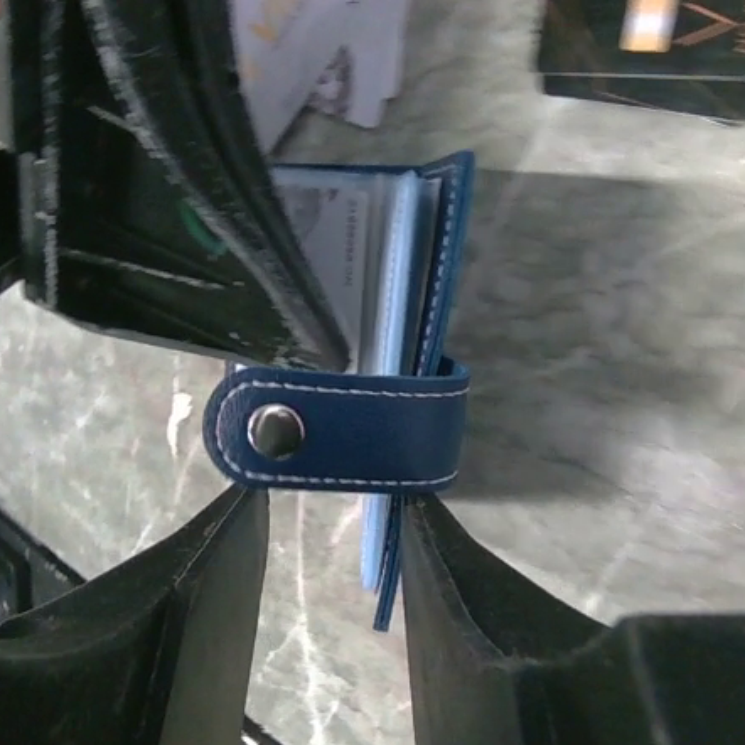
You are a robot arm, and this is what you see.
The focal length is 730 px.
Prompt: Which is horizontally closer to the right edge of the image, the wallet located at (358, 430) or the black card located at (715, 41)?
Response: The black card.

Prompt: If the wallet and the black card located at (715, 41) got mixed up and traded places, where would the wallet sit relative to the black card located at (715, 41) afterward, left or right?
Response: Right.

